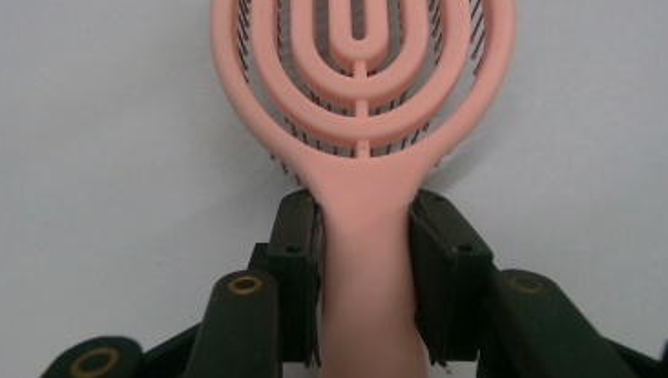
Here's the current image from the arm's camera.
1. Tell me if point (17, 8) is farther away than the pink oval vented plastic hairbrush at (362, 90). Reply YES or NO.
YES
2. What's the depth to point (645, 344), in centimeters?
Approximately 10.8 cm.
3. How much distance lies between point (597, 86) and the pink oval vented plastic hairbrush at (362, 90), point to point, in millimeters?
About 95 mm, straight-line.
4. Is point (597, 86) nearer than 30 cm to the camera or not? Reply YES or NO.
YES
